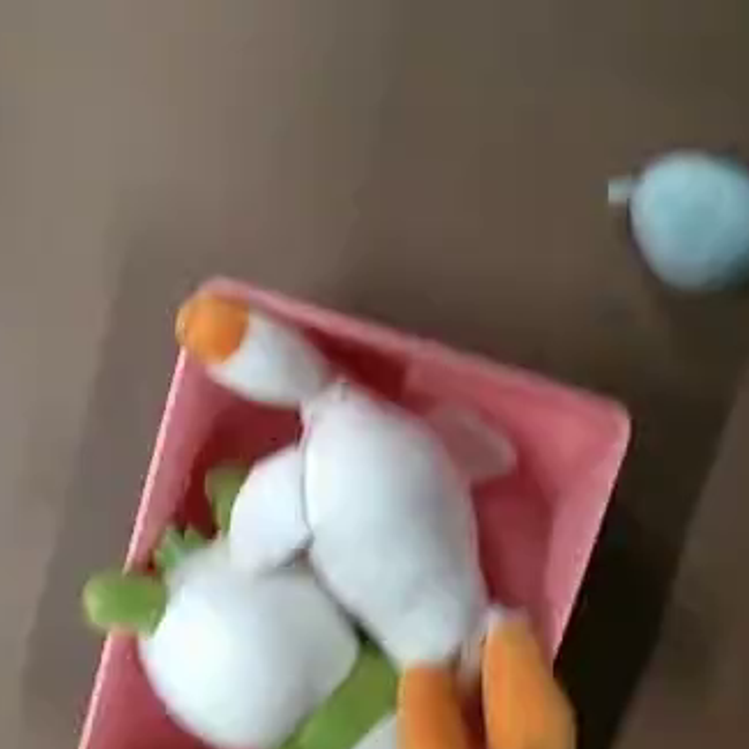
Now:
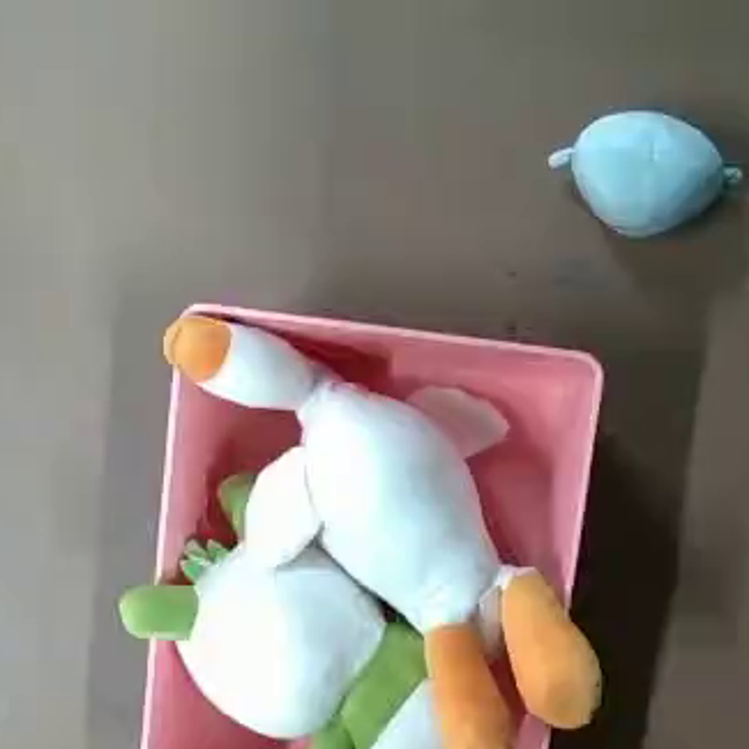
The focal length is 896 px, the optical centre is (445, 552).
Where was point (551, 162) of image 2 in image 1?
[610, 198]
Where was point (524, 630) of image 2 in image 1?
[504, 682]
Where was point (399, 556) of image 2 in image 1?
[386, 582]
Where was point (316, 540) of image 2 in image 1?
[303, 550]
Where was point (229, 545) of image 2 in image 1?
[208, 535]
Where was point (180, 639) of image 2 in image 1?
[143, 635]
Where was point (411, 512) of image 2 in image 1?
[408, 540]
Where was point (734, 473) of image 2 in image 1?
[734, 543]
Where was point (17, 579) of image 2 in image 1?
out of view
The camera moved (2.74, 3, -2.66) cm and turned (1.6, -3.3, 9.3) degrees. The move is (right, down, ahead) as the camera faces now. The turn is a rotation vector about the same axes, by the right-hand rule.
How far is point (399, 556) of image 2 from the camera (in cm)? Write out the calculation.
Match in image 1: (386, 582)
Lens distortion: small
Corrected for the turn = (386, 582) rotated by (-1.6, 3.3, -9.3) degrees = (445, 612)
Shift in y = 612 - 556 = 56 px
Pixels from centre = 612 - 552 = 60 px
Depth = (focal length * move down - pixels from centre * move ahead) / shift = (896 * 3 - 60 * (-2.66)) / 56 = (2688 - (-159.6)) / 56 = 2847.6 / 56 = 50.9 cm
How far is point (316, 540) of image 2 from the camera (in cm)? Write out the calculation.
Match in image 1: (303, 550)
Lens distortion: small
Corrected for the turn = (303, 550) rotated by (-1.6, 3.3, -9.3) degrees = (359, 594)
Shift in y = 594 - 540 = 54 px
Pixels from centre = 594 - 552 = 42 px
Depth = (focal length * move down - pixels from centre * move ahead) / shift = (896 * 3 - 42 * (-2.66)) / 54 = (2688 - (-111.72)) / 54 = 2799.72 / 54 = 51.8 cm
